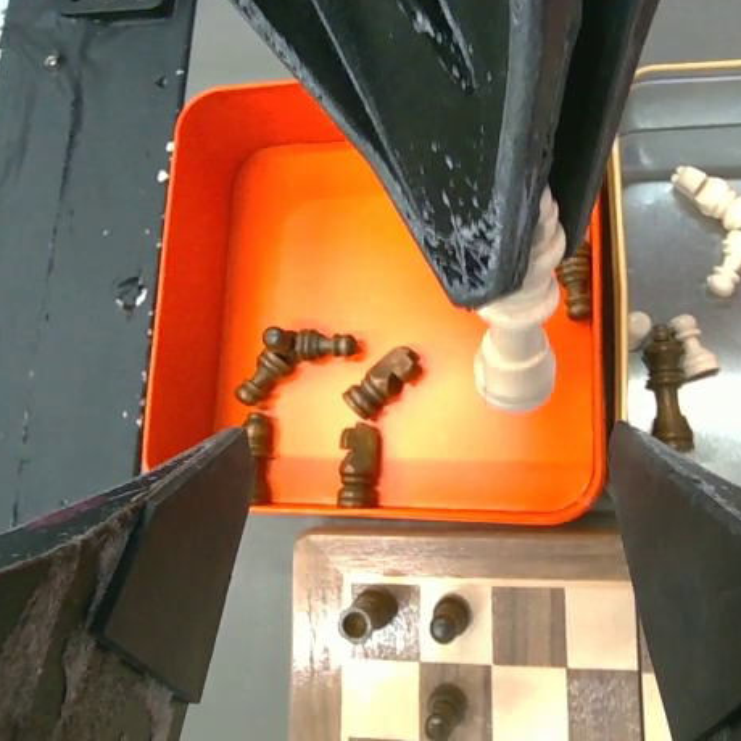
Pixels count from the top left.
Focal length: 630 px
Compared to the orange tray at (284, 232), is the board at (550, 659) more to the left or to the right in this photo?

right

Toward the board at (550, 659), does the orange tray at (284, 232) need to move up or down in the image?

down

If the gripper moves 14 inches straight forward, do its fingertips undershoot the position level with the orange tray at (284, 232)?

no

